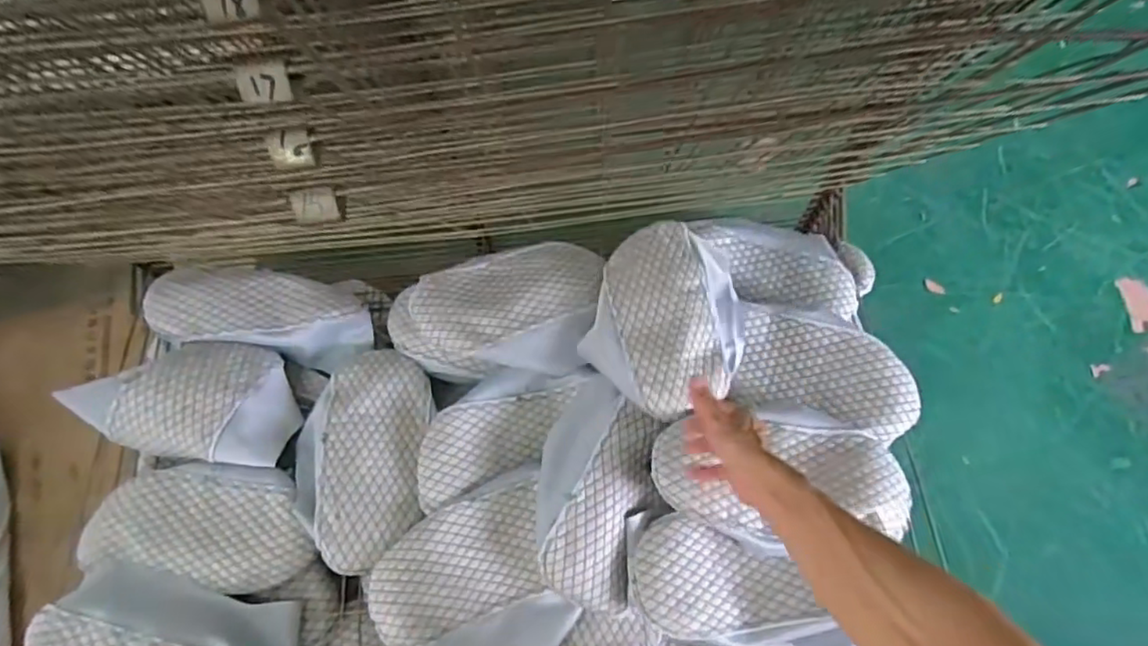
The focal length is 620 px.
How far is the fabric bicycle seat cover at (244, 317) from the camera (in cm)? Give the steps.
Edge pixels: (145, 292), (374, 337)
True size across the line of sight ≈ 36.7 cm
Size in pixels = √((374 − 145)² + (337 − 292)²) = 233 px
Distance from the camera = focal length × true size ÷ size in pixels = 620 × 36.7 ÷ 233 = 97.7 cm
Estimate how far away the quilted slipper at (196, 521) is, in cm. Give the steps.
Edge pixels: (83, 528), (316, 550)
True size across the line of sight ≈ 31.7 cm
Size in pixels = √((316 − 83)² + (550 − 528)²) = 234 px
Distance from the camera = focal length × true size ÷ size in pixels = 620 × 31.7 ÷ 234 = 84.0 cm
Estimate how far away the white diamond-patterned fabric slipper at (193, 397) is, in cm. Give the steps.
Edge pixels: (53, 392), (302, 419)
True size across the line of sight ≈ 35.7 cm
Size in pixels = √((302 − 53)² + (419 − 392)²) = 250 px
Distance from the camera = focal length × true size ÷ size in pixels = 620 × 35.7 ÷ 250 = 88.5 cm
